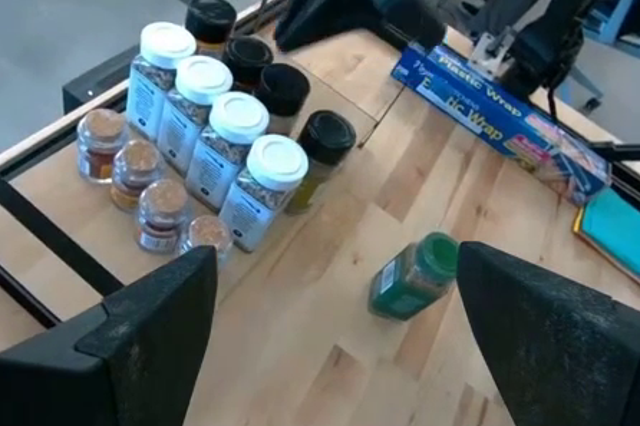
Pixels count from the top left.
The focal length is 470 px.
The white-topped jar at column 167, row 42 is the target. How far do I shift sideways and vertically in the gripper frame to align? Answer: Left by 4.4 inches; up by 1.3 inches.
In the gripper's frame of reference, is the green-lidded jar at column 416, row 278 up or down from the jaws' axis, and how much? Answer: Down by 6.5 inches.
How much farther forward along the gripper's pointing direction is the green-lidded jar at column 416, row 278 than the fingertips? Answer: About 10.3 inches.
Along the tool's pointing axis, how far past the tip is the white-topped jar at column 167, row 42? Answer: About 11.8 inches.
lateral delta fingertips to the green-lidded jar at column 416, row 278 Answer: Right by 4.0 inches.
